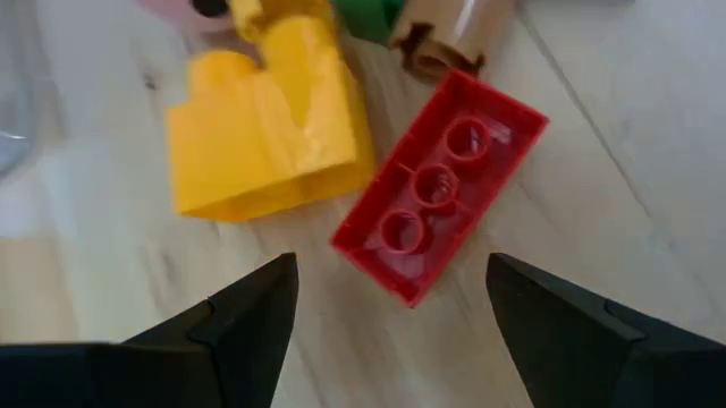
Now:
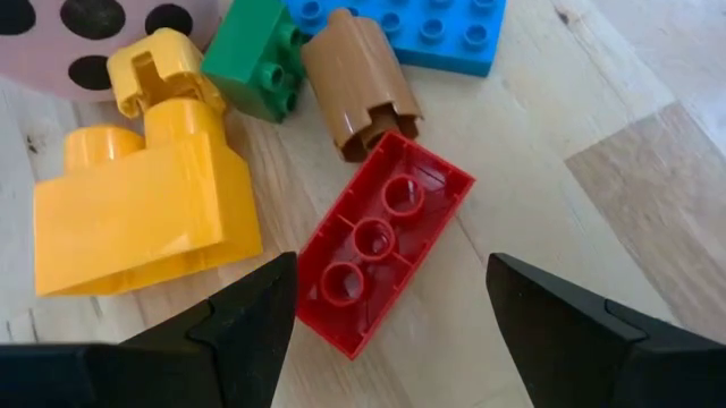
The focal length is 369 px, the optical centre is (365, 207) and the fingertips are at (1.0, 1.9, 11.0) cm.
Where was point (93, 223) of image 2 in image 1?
[220, 145]
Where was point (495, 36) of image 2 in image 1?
out of view
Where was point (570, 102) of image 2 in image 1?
out of view
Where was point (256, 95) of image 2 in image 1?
[376, 5]
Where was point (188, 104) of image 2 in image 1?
[304, 20]
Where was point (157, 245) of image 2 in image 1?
[280, 166]
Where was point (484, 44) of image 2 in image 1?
out of view
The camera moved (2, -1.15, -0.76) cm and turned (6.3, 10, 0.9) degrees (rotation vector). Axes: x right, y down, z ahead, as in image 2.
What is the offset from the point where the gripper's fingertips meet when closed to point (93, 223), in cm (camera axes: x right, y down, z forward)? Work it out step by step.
In image 1: (220, 145)
Lens distortion: small
Corrected for the turn = (220, 145) rotated by (-6.3, -10, -0.9) degrees = (141, 186)
Shift in x = 141 − 93 = 48 px
Pixels from centre = 141 − 365 = -224 px
Depth = (focal length × move right − pixels from centre × move ahead) / shift = (369 × 2 − (-224) × (-0.76)) / 48 = (738 − 170.24) / 48 = 567.76 / 48 = 11.8 cm
Right of the camera = (x − centre x) × depth / focal length = (93 − 365) × 11.8 / 369 = -8.7 cm
Down from the camera = (y − centre y) × depth / focal length = (223 − 207) × 11.8 / 369 = 0.5 cm
From the fingertips = (right, down, depth) − fingertips = (-8.7, 0.5, 11.8) − (1.0, 1.9, 11.0) = (-9.7, -1.4, 0.8) cm
Between the fingers? no
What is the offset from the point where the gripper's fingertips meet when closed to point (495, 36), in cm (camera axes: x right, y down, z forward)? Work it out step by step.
In image 1: out of view, so can't triangulate
Estimated depth ≈ 13.5 cm
Right of the camera = (x − centre x) × depth / focal length = (495 − 365) × 13.5 / 369 = 4.8 cm
Down from the camera = (y − centre y) × depth / focal length = (36 − 207) × 13.5 / 369 = -6.3 cm
From the fingertips = (right, down, depth) − fingertips = (4.8, -6.3, 13.5) − (1.0, 1.9, 11.0) = (3.8, -8.2, 2.5) cm
Between the fingers? no
